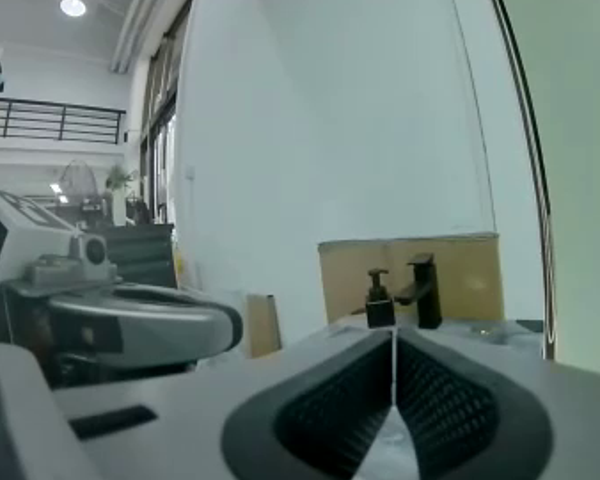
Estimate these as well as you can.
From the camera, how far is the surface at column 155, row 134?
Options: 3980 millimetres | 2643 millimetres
3980 millimetres

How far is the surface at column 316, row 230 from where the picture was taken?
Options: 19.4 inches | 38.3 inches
38.3 inches

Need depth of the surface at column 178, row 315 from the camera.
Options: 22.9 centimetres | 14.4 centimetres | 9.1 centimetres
14.4 centimetres

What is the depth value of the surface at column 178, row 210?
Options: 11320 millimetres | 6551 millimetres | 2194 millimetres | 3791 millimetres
2194 millimetres

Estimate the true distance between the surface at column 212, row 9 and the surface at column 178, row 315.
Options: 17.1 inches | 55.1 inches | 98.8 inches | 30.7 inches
98.8 inches

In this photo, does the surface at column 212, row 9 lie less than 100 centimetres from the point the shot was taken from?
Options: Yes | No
No

